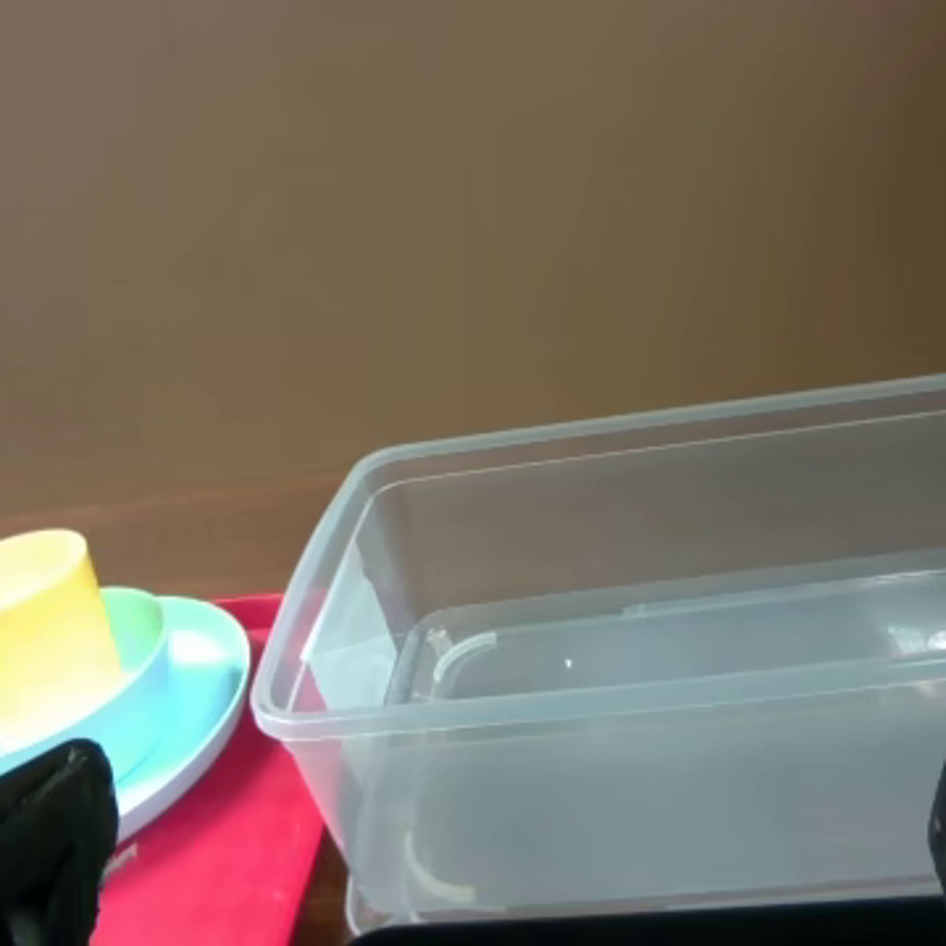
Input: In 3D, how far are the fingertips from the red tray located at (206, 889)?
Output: Looks like 27.0 centimeters.
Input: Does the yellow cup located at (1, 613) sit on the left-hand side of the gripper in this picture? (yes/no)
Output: yes
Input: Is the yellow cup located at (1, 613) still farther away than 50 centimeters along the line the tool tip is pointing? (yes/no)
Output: no
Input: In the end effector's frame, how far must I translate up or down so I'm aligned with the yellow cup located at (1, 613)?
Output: It's 11.9 centimeters down in the gripper's frame.
